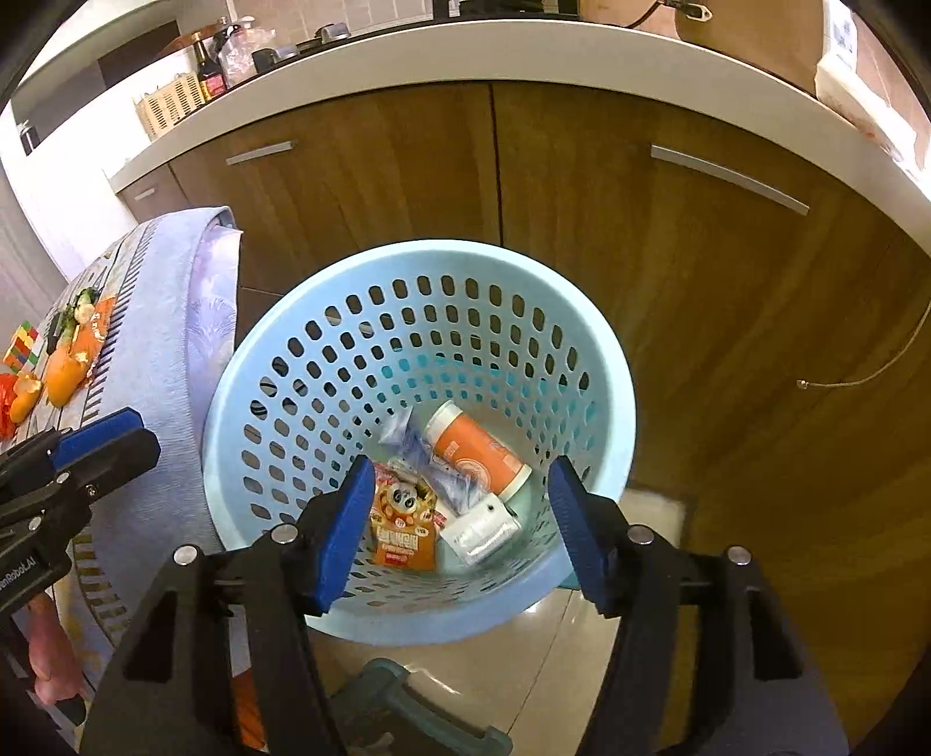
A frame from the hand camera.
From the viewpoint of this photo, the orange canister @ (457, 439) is 14 in away.
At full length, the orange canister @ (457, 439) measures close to 5 in.
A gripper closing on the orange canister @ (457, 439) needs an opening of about 2 in.
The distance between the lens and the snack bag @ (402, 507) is 13 in.
